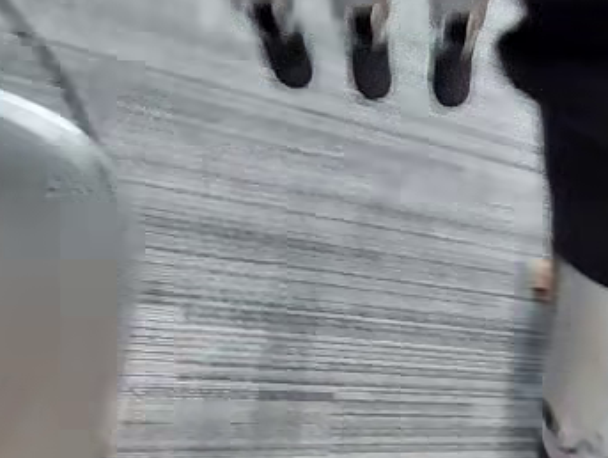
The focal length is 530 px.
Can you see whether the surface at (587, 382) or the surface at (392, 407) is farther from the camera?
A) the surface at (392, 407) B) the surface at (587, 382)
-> A
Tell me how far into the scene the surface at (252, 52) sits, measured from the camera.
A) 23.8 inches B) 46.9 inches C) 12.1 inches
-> A
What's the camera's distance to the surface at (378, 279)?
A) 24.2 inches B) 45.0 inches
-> A
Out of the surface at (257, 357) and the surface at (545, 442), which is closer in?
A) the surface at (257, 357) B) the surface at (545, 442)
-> B
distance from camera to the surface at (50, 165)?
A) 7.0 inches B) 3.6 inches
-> A
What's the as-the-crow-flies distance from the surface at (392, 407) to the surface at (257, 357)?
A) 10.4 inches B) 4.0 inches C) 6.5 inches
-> C
